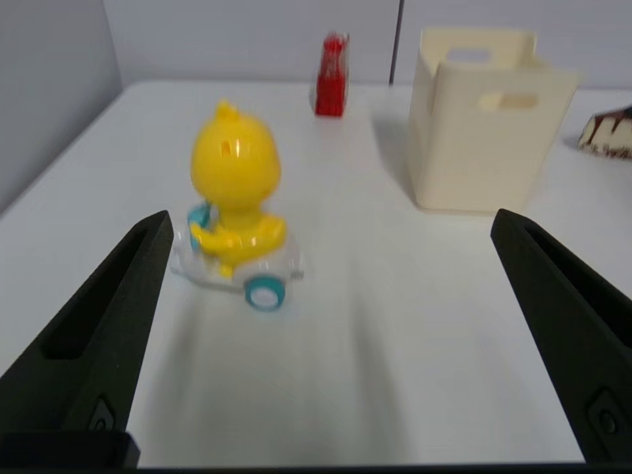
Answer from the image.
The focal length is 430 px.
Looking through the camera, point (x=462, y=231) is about 35.0 centimeters away.
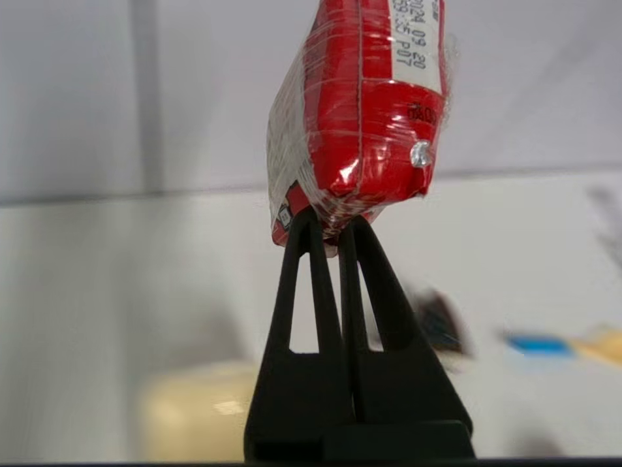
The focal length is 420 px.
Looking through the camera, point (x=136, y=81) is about 32.8 centimeters away.
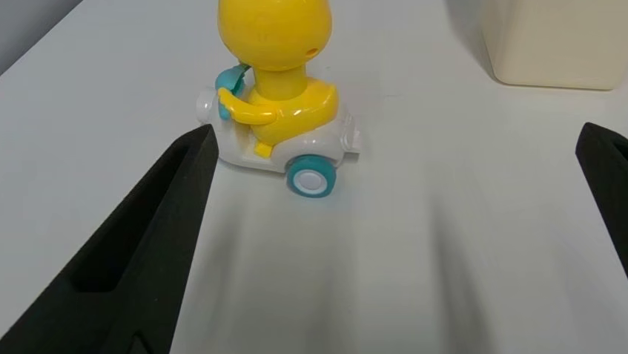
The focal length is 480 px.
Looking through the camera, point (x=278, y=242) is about 23.7 centimeters away.
